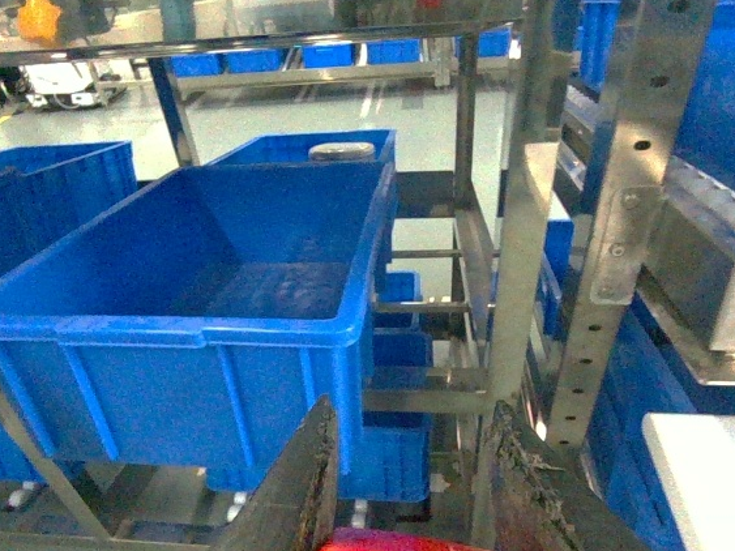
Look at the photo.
How far off is the spot at (106, 201) from whoever took this picture in m? Just the number.
1.162
How far is the spot at (106, 201) to the spot at (635, 39) in m? Just the number.
1.101
in the picture how much farther away the spot at (635, 39) is than the spot at (312, 498)
I need it in m. Just the number.
0.313
